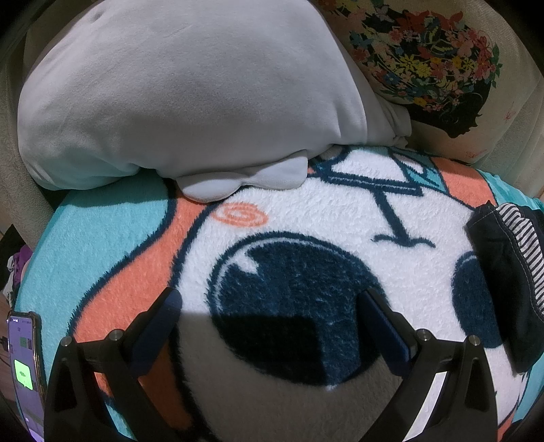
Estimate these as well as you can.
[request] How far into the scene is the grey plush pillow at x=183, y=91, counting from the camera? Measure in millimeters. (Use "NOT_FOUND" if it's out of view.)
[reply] ~91 millimeters
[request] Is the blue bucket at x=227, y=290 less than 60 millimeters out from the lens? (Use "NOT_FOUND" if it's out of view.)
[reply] NOT_FOUND
